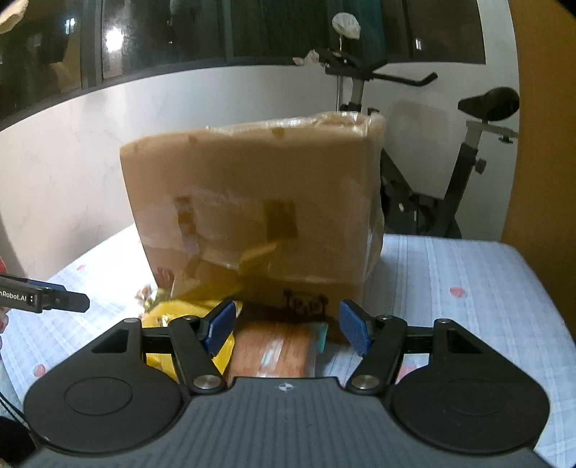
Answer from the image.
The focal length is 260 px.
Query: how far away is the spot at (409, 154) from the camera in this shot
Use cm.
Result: Estimated at 120.7 cm.
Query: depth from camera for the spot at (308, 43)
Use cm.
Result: Its depth is about 134.1 cm.
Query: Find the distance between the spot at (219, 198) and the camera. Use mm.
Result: Close to 243 mm.
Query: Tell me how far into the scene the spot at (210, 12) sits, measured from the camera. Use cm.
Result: It's 102.6 cm away.
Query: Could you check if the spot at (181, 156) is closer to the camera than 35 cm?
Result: yes
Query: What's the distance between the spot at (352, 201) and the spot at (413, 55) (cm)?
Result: Just about 142.1 cm.
